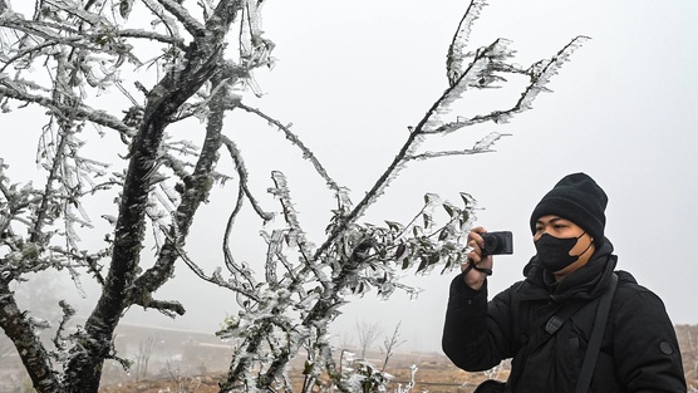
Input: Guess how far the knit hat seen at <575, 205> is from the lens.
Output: 162.8 cm
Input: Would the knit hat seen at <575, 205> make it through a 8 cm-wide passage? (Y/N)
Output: N
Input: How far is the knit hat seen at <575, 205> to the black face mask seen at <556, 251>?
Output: 15.9 cm
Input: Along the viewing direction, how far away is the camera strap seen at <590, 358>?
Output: 145.0 cm
